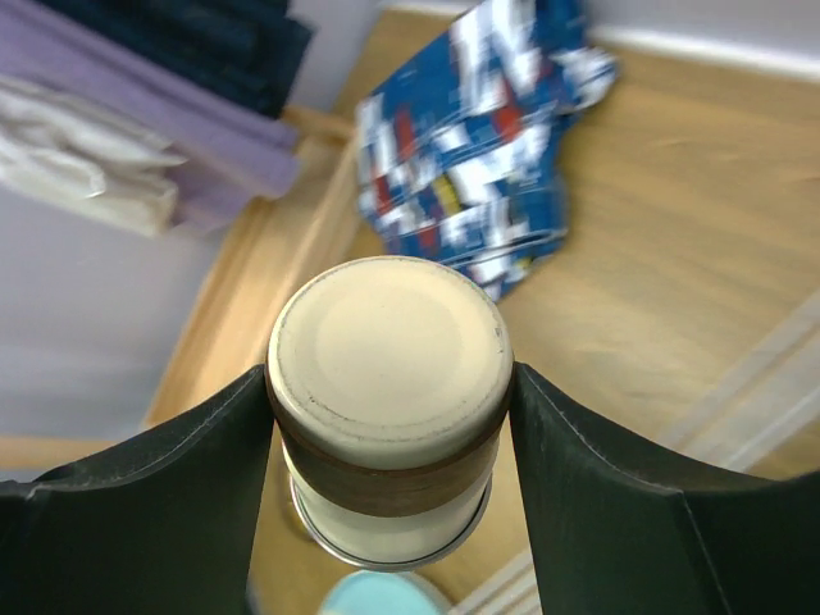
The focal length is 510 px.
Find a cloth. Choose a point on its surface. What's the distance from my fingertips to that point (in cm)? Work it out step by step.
Where the fingertips would meet: pixel (392, 376), depth ≈ 14.9 cm
Cloth: pixel (463, 131), depth ≈ 45.7 cm
Forward = object depth - fingertip depth = 45.7 - 14.9 = 30.8 cm
Right of the fingertips ≈ 5.1 cm
Down from the fingertips ≈ -18.3 cm
Distance = √(forward² + right² + down²) = √(30.8² + 5.1² + (-18.3)²) = 36.2 cm
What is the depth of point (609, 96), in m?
0.430
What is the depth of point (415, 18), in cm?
65.7
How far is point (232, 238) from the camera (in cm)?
77.3
